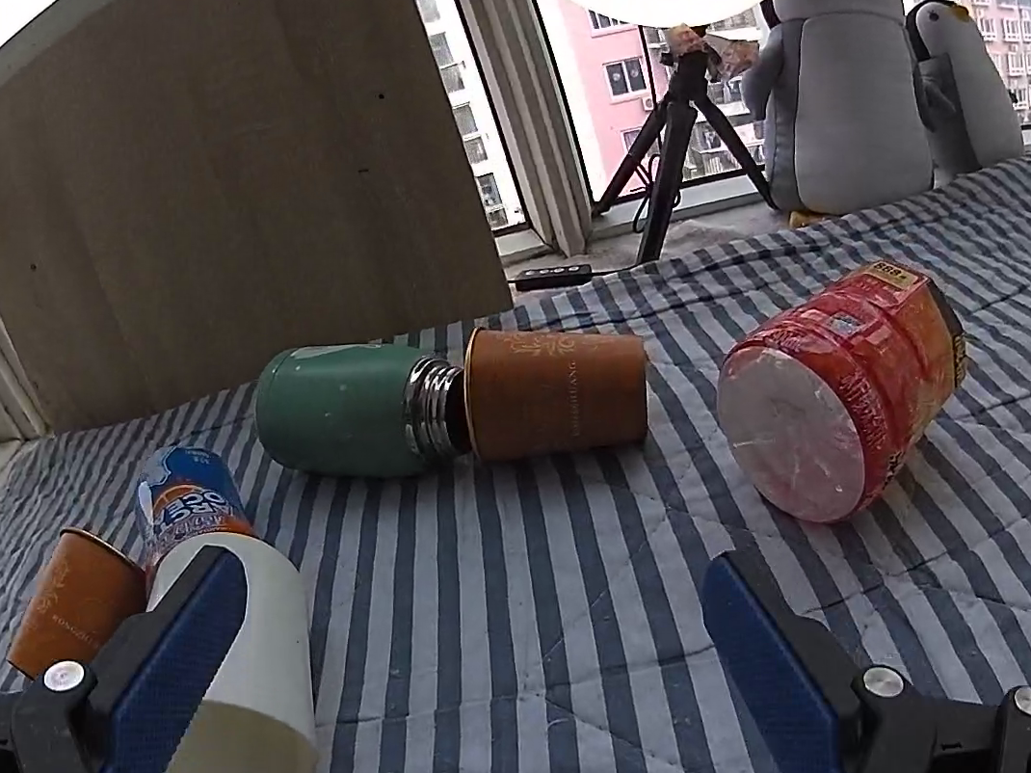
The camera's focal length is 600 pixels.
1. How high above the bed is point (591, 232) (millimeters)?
It's 0 millimetres up.
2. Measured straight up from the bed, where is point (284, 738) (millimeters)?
Its height is 37 millimetres.
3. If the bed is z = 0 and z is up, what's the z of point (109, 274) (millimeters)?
Its height is 141 millimetres.
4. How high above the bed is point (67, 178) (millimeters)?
It's 252 millimetres up.
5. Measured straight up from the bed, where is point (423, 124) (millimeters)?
Its height is 157 millimetres.
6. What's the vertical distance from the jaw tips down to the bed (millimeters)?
The tips are 107 millimetres up.
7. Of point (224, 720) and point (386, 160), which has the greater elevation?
It's point (386, 160).
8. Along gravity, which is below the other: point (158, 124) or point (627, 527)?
Point (627, 527) is lower.
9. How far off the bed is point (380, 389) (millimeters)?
It's 57 millimetres up.
